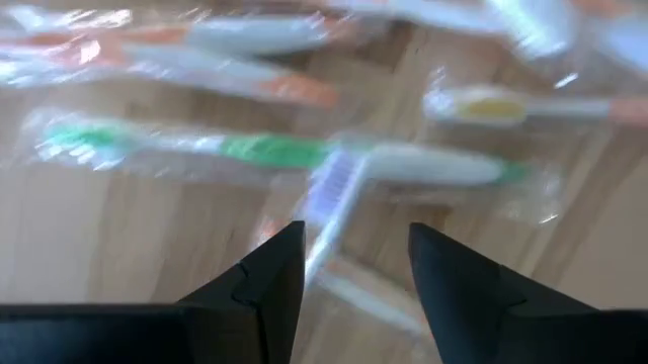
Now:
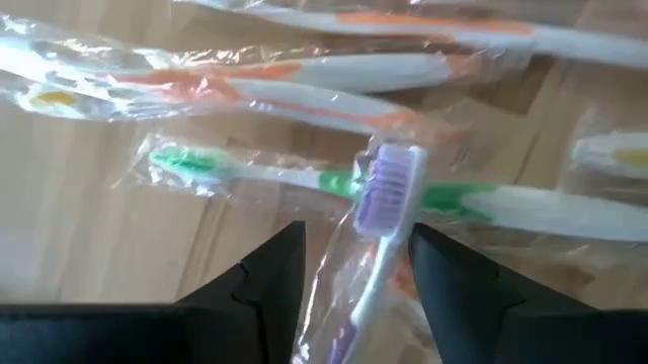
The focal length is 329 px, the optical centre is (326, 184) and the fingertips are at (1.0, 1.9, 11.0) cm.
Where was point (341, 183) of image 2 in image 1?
[241, 149]
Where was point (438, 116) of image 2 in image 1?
[321, 77]
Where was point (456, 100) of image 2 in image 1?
[334, 61]
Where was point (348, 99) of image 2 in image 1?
[242, 63]
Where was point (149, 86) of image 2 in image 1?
[31, 49]
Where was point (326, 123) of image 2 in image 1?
[222, 88]
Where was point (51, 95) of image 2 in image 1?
out of view
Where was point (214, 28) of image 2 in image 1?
out of view
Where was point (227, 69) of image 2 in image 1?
[115, 31]
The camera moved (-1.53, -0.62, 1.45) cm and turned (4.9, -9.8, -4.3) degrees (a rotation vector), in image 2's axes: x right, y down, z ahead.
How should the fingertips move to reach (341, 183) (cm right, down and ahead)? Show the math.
In image 1: (241, 149)
Lens distortion: small
With the camera's turn undone = (241, 149) rotated by (-4.9, 9.8, 4.3) degrees = (301, 174)
Parallax in x = 301 - 341 = -40 px
Pixels from centre = 301 - 326 = -25 px
Depth = (focal length × move right - pixels from centre × move ahead) / parallax = (329 × (-1.53) - (-25) × 1.45) / (-40) = (-503.37 - (-36.25)) / (-40) = -467.12 / (-40) = 11.7 cm
Right of the camera = (x - centre x) × depth / focal length = (341 - 326) × 11.7 / 329 = 0.5 cm
Down from the camera = (y - centre y) × depth / focal length = (183 - 184) × 11.7 / 329 = 0.0 cm
From the fingertips = (right, down, depth) - fingertips = (0.5, 0.0, 11.7) - (1.0, 1.9, 11.0) = (-0.5, -1.9, 0.7) cm
Is that point where the fingertips would close? maybe
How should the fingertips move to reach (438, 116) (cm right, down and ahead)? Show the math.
In image 1: (321, 77)
Lens distortion: small
With the camera's turn undone = (321, 77) rotated by (-4.9, 9.8, 4.3) degrees = (384, 108)
Parallax in x = 384 - 438 = -54 px
Pixels from centre = 384 - 326 = 58 px
Depth = (focal length × move right - pixels from centre × move ahead) / parallax = (329 × (-1.53) - 58 × 1.45) / (-54) = (-503.37 - 84.1) / (-54) = -587.47 / (-54) = 10.9 cm
Right of the camera = (x - centre x) × depth / focal length = (438 - 326) × 10.9 / 329 = 3.7 cm
Down from the camera = (y - centre y) × depth / focal length = (116 - 184) × 10.9 / 329 = -2.3 cm
From the fingertips = (right, down, depth) - fingertips = (3.7, -2.3, 10.9) - (1.0, 1.9, 11.0) = (2.7, -4.2, -0.1) cm
Is that point where the fingertips would close? no
